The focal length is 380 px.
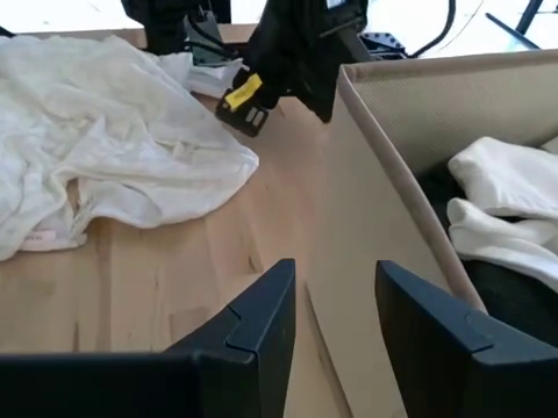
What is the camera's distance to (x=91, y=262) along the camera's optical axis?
0.338 metres

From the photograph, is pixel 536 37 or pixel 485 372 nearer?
pixel 485 372

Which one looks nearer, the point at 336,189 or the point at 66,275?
the point at 336,189

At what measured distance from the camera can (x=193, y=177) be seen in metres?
0.384

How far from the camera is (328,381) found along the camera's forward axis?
0.909 ft

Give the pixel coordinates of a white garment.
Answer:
[553, 209]

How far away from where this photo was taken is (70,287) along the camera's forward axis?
32.2 cm

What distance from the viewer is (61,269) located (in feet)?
1.092

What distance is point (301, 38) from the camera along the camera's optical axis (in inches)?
13.11

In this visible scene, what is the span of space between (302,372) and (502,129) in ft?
0.729

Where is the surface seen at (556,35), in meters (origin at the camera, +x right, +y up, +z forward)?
(2.020, 1.268, 2.613)

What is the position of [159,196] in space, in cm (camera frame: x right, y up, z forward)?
(-11.4, 1.2, 36.9)

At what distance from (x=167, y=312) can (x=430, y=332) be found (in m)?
0.275

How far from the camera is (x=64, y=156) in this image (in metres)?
0.374

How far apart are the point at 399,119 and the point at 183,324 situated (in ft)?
0.734

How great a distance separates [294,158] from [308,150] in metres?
0.024

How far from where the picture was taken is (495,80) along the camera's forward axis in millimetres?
210

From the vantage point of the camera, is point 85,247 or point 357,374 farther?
point 85,247
